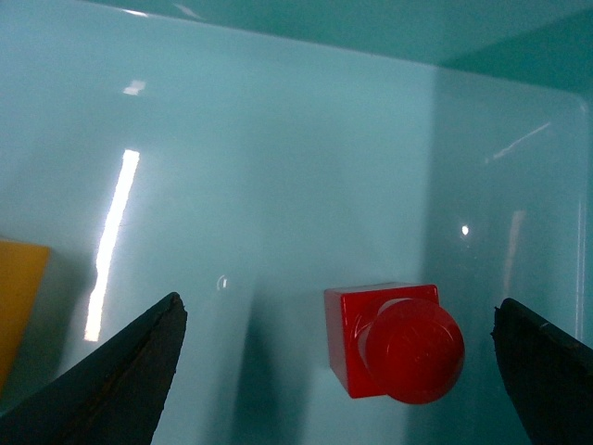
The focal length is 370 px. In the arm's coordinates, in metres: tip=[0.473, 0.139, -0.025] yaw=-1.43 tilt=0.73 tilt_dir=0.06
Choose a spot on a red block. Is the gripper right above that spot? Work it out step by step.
Red block: at (393, 338)
Spot straight below the gripper: (324, 314)
Offset right in the picture ≈ 0.013 m
Offset up in the picture ≈ -0.005 m
Picture right, in the arm's axes = (cos(yaw), sin(yaw)) = (cos(-1.43), sin(-1.43)) = (0.140, -0.990)
Picture up, in the arm's axes = (-sin(yaw), cos(yaw)) = (0.990, 0.140)
Move = offset right × picture right + offset up × picture up = 0.013 × (0.140, -0.990) + (-0.005) × (0.990, 0.140) = (-0.003, -0.014) m
New position = tip + move = (0.473, 0.139) + (-0.003, -0.014) = (0.470, 0.125) m
Distance to move = √((-0.003)² + (-0.014)²) = 0.014 m
Lined up (within 0.02 m)? 0.014 < 0.02, so yes
